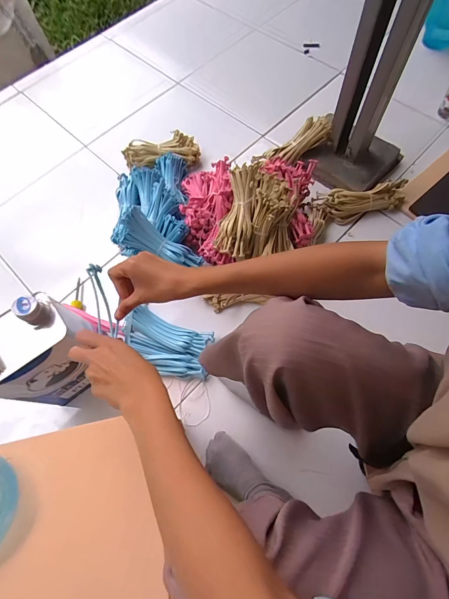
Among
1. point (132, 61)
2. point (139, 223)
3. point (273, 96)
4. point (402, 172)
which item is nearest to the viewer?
point (139, 223)

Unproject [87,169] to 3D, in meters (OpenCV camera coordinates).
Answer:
(-0.430, -0.412, 1.026)

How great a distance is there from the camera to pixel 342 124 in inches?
32.21

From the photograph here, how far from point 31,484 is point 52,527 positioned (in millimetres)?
66

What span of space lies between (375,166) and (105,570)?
995 millimetres

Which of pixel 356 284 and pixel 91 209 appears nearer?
pixel 356 284

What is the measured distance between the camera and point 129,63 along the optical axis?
117.0cm

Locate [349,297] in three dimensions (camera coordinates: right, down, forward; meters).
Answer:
(0.144, -0.003, 0.364)

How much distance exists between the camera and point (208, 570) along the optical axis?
0.680 feet

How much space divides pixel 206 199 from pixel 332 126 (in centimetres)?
38.8

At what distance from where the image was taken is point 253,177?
67.4cm

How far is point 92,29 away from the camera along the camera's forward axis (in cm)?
154.7

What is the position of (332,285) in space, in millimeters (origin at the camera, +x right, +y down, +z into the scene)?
(118, -16, 346)

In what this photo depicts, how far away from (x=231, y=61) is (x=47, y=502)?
1.380 metres

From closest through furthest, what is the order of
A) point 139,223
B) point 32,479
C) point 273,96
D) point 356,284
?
1. point 356,284
2. point 32,479
3. point 139,223
4. point 273,96

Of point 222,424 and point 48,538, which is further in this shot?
point 222,424

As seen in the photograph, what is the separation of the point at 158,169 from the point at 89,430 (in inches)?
28.15

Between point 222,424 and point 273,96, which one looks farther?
point 273,96

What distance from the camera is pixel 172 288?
38.3 cm

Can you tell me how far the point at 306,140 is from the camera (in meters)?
0.831

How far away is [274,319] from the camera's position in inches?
12.91

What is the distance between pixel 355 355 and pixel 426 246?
0.123 metres

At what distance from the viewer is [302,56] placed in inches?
42.88
